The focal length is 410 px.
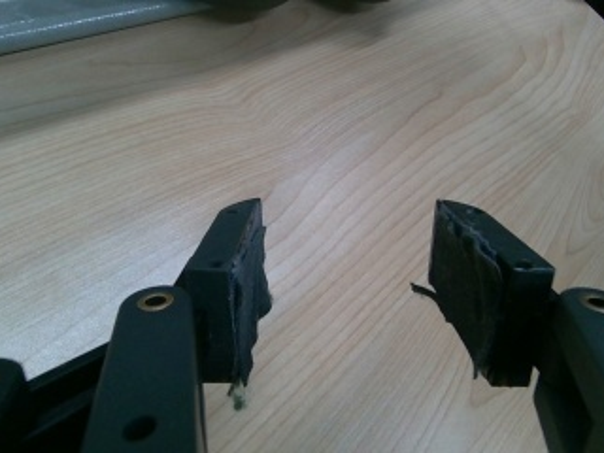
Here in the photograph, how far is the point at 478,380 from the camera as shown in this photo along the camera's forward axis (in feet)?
0.60

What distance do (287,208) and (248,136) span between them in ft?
0.14

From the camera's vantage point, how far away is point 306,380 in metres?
0.16

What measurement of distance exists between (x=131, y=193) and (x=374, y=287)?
112 millimetres

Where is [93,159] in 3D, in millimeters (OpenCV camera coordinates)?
(-84, -27, 166)

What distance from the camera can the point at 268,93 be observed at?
0.22 m

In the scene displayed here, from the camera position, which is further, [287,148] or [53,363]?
[287,148]

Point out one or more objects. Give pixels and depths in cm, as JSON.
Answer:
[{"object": "wooden table", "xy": [99, 170], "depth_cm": 16.5}]

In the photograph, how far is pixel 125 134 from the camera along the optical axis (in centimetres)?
17.6

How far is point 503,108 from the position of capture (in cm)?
29.3

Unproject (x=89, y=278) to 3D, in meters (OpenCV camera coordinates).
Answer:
(-0.075, 0.018, 0.146)

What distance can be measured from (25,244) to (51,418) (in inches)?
4.06

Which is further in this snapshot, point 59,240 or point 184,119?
point 184,119

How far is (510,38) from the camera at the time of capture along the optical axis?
34.7cm

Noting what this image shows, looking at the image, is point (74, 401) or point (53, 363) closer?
point (74, 401)

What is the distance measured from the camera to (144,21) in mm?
206

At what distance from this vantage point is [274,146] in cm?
20.2
